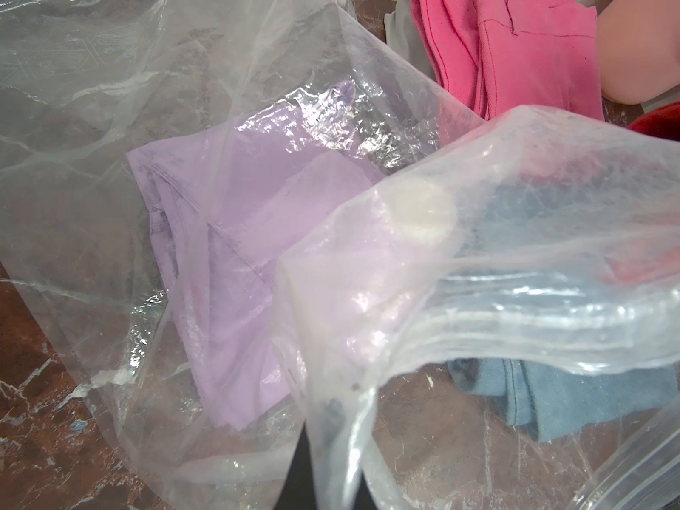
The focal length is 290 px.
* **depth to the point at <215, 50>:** 13.2in
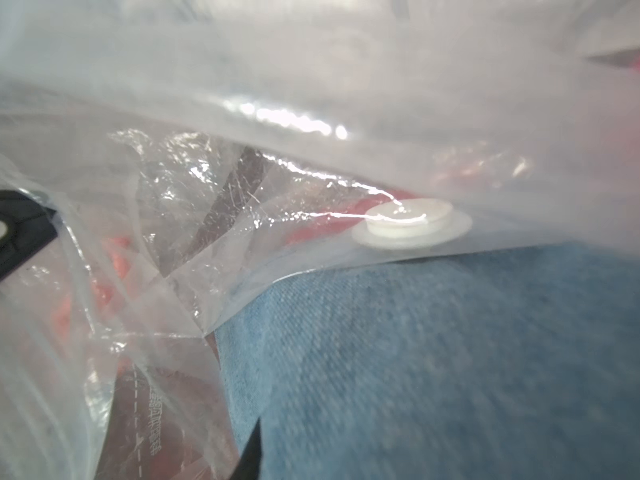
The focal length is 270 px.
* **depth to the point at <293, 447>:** 2.5in
